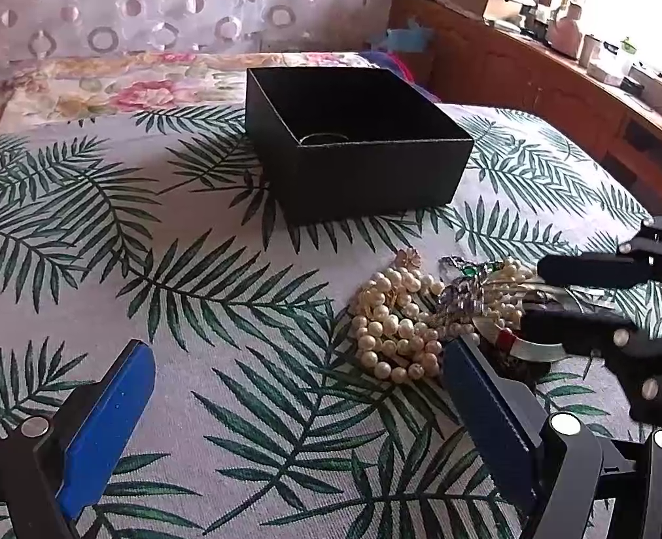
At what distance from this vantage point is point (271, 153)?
250mm

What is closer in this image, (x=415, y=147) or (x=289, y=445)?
(x=289, y=445)

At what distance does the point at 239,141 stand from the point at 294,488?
25.4 cm

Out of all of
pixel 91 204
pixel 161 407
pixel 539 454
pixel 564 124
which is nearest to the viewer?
pixel 539 454

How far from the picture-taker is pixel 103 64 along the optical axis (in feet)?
3.414

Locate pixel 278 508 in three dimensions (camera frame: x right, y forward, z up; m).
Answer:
(-0.018, 0.134, -0.092)

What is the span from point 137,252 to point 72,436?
15.7 cm

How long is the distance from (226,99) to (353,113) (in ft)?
2.625

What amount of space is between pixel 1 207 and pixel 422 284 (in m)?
0.279

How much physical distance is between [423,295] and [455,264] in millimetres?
43

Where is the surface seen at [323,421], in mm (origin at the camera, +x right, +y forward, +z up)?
(-2, 163, -65)

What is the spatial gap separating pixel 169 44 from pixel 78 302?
6.491 feet

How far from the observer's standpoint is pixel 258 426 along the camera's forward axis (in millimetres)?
156

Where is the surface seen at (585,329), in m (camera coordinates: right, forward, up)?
(0.107, 0.143, -0.027)

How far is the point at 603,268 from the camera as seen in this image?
165 mm

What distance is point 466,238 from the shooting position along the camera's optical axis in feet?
0.864

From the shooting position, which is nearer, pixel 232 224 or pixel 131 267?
pixel 131 267

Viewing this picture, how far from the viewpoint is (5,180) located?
0.226m

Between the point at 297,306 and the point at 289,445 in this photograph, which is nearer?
the point at 289,445

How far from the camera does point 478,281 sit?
0.659 feet

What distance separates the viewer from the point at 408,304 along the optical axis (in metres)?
0.204

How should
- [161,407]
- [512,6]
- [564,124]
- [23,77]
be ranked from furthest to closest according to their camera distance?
[512,6]
[564,124]
[23,77]
[161,407]

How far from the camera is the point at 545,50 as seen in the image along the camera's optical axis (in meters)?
1.274
